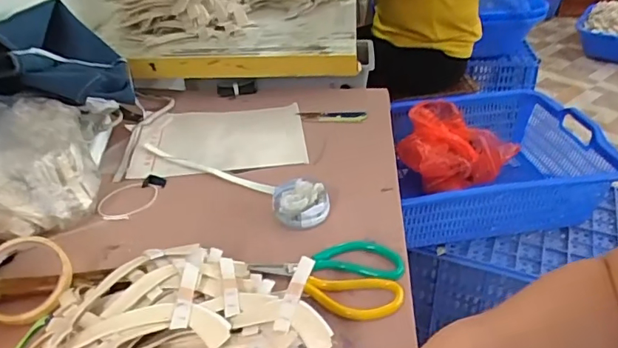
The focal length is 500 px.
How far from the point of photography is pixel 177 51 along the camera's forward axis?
35.72 inches

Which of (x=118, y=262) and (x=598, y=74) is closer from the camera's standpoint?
(x=118, y=262)

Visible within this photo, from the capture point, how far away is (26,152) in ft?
1.919

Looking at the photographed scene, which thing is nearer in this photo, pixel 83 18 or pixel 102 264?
pixel 102 264

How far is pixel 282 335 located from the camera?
0.410 m

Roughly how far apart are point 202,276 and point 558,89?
2.377 meters

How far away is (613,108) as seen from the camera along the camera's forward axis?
223.5cm

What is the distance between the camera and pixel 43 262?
564 millimetres

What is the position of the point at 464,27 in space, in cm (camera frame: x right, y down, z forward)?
(37.6, -35.3, 120.2)

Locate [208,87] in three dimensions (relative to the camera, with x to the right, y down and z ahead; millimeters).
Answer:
(-189, -162, 936)

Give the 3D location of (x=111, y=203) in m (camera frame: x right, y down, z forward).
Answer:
(-0.265, 0.039, 0.670)

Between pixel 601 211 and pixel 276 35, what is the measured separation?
82.4 centimetres

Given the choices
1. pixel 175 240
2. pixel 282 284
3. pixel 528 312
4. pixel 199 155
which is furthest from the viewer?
pixel 199 155

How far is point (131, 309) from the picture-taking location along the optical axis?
42.2 cm

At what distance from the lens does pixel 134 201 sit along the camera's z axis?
0.673m

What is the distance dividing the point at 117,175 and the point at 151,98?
236 millimetres

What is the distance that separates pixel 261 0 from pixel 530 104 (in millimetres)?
698

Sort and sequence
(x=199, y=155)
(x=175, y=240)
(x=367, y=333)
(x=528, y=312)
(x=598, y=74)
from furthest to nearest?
(x=598, y=74)
(x=199, y=155)
(x=175, y=240)
(x=367, y=333)
(x=528, y=312)

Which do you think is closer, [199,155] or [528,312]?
[528,312]

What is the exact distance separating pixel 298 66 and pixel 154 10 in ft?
1.037

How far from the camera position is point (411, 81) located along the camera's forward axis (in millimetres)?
1246

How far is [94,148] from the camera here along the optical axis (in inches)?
30.50

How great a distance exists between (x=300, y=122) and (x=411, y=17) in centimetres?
47.7
